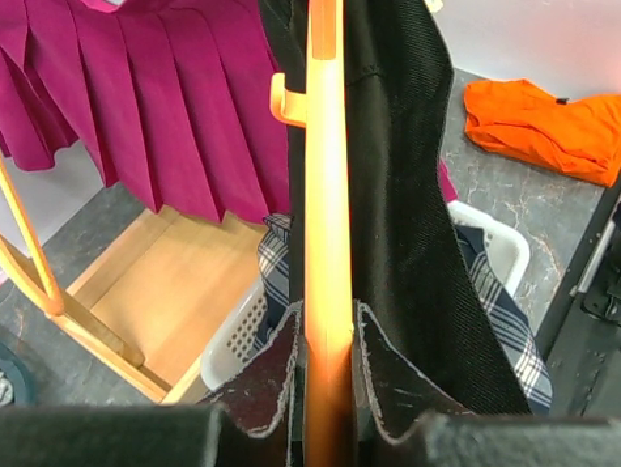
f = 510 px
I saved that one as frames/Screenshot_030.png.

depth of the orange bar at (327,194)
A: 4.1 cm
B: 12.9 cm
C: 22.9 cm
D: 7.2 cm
B
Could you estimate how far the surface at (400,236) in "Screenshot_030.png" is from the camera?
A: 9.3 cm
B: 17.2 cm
B
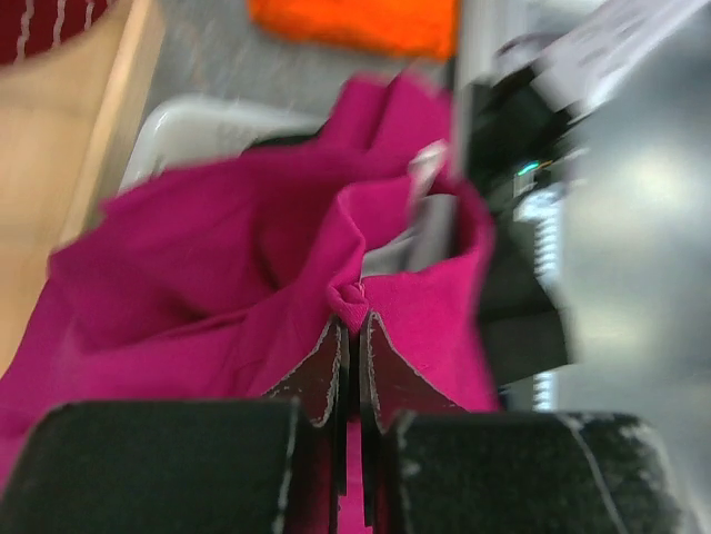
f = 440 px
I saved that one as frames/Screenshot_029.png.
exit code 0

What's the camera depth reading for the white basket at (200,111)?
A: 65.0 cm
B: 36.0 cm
B
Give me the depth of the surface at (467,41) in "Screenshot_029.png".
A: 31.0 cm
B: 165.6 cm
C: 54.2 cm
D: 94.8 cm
C
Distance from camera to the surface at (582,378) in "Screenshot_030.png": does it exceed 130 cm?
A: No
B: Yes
A
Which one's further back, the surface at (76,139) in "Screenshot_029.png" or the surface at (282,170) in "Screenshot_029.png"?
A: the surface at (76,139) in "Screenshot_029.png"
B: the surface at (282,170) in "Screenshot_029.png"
A
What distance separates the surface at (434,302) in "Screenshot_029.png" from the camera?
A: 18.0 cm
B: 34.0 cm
A
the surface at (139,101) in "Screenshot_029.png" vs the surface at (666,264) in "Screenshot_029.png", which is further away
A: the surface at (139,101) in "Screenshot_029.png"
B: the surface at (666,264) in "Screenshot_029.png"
B
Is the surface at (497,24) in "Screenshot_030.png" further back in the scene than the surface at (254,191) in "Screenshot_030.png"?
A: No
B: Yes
B
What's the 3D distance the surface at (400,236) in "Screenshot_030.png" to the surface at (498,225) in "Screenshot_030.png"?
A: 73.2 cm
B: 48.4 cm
B
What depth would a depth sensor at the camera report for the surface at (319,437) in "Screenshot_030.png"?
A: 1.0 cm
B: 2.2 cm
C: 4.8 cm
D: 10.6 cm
D
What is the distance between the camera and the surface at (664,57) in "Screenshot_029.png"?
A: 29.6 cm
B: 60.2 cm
B
